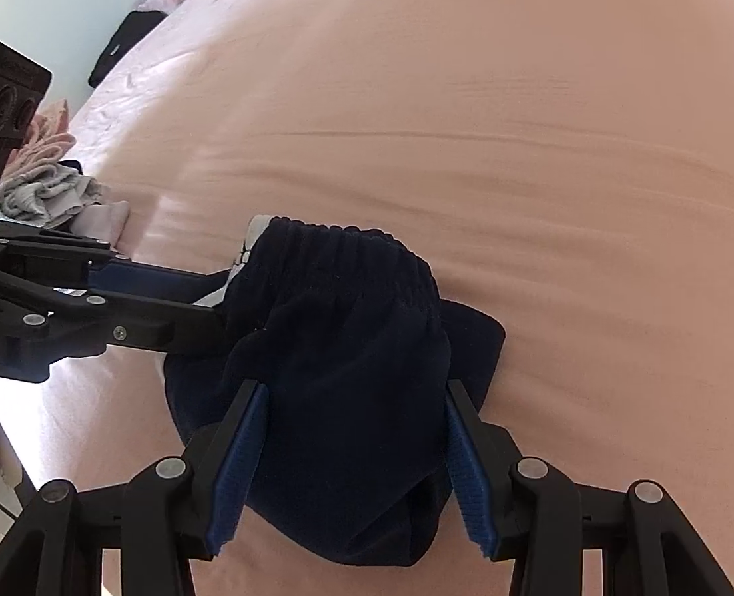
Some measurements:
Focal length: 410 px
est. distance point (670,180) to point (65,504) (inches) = 10.4
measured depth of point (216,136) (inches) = 14.0
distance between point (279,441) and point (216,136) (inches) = 12.9
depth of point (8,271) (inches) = 5.5
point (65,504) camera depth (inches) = 2.3
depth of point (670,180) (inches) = 6.5
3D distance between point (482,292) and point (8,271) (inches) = 8.9
